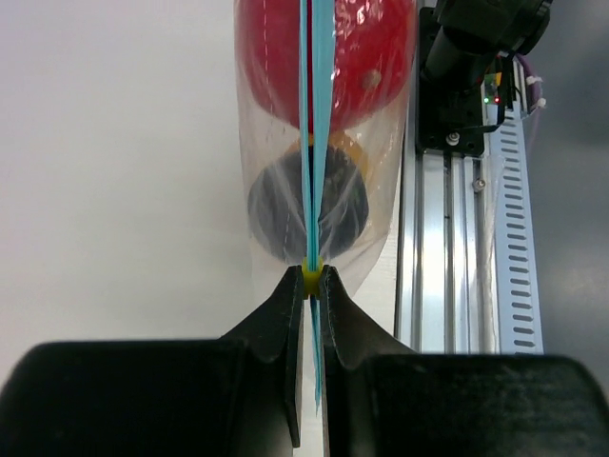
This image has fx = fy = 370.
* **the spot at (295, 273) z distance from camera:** 13.3 centimetres
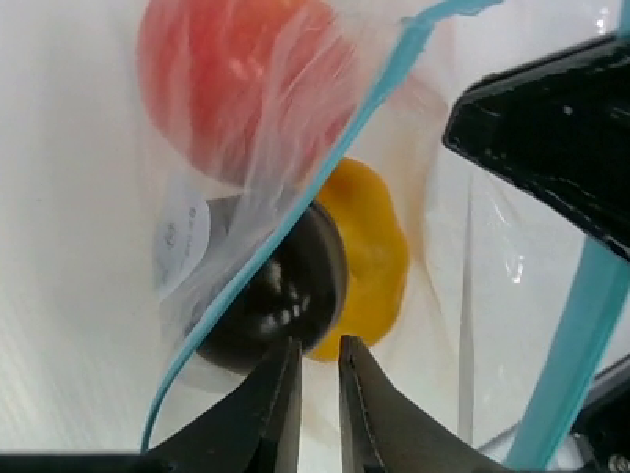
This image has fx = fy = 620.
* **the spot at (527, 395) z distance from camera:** 35.2 centimetres
